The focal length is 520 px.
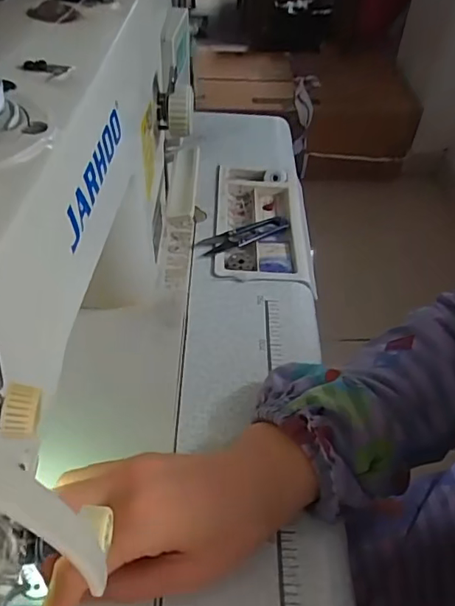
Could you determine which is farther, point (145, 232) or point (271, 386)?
point (145, 232)

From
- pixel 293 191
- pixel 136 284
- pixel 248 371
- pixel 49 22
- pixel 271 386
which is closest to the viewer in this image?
pixel 49 22

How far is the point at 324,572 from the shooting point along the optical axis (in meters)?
0.317

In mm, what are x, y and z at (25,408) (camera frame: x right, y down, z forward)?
(-55, 29, 143)

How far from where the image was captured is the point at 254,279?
1.589ft

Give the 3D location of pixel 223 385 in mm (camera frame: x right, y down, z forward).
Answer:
(-3, 64, 404)

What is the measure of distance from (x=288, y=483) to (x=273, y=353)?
0.143 meters

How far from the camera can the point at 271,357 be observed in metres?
0.428

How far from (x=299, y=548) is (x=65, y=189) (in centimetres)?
25.2

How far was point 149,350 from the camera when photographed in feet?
1.416

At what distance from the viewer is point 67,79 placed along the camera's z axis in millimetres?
260

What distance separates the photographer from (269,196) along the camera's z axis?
0.590 m

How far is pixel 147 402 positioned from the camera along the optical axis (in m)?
0.419

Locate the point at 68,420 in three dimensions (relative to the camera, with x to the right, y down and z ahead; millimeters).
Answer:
(-121, 89, 395)

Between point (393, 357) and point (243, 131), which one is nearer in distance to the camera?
point (393, 357)

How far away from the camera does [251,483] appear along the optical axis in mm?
294

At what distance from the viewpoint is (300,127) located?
5.741 ft

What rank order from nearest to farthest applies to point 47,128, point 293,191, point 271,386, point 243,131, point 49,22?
point 47,128 → point 49,22 → point 271,386 → point 293,191 → point 243,131

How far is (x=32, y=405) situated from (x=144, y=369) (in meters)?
0.283

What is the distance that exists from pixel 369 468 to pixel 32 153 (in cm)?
25.7

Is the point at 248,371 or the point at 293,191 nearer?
the point at 248,371

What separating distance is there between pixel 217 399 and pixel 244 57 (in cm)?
186.8

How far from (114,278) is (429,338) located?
0.839 feet
